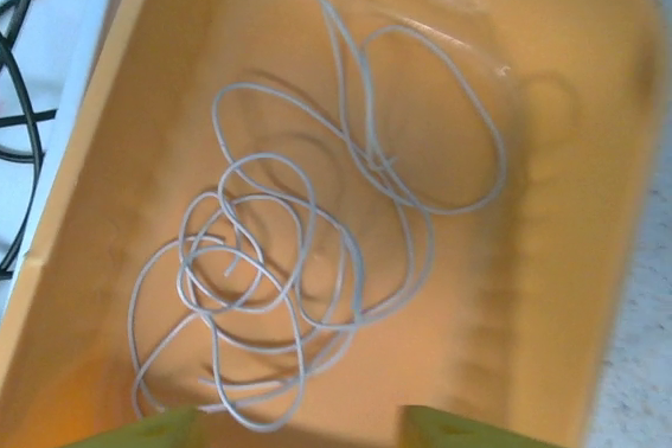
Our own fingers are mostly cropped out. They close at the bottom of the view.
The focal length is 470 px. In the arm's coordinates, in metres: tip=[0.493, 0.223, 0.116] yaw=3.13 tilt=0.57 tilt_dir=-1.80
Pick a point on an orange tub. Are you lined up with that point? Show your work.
Orange tub: pixel (577, 204)
Spot straight below the gripper: (267, 365)
Offset right in the picture ≈ 0.105 m
Offset up in the picture ≈ 0.059 m
Picture right, in the arm's axes = (cos(yaw), sin(yaw)) = (cos(3.13), sin(3.13)) = (-1.000, 0.012)
Picture up, in the arm's axes = (-sin(yaw), cos(yaw)) = (-0.012, -1.000)
Move = offset right × picture right + offset up × picture up = 0.105 × (-1.000, 0.012) + 0.059 × (-0.012, -1.000) = (-0.106, -0.058) m
Goal = tip + move = (0.493, 0.223) + (-0.106, -0.058) = (0.387, 0.165) m
Length of the move = √((-0.106)² + (-0.058)²) = 0.121 m
Lined up (within 0.02 m)? 0.121 ≥ 0.02, so no
